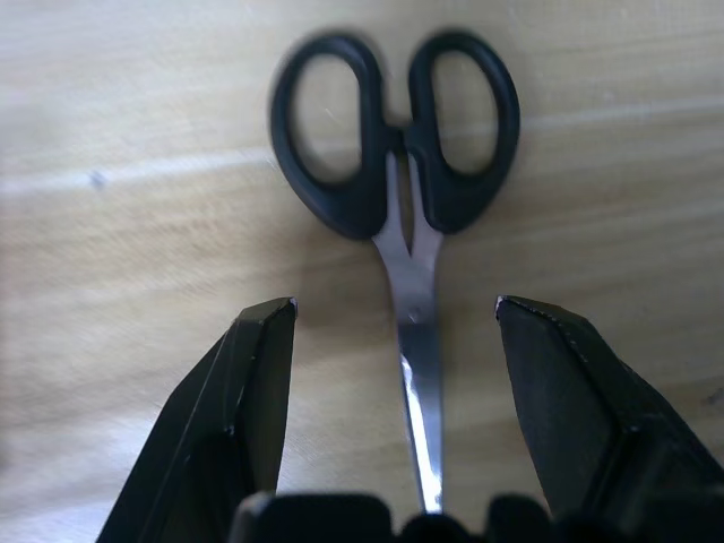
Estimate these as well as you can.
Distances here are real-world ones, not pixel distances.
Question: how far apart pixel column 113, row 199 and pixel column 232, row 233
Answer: Just about 3.1 cm.

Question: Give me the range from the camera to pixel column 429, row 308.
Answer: About 11.6 cm from the camera.

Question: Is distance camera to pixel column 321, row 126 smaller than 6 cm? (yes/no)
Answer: No

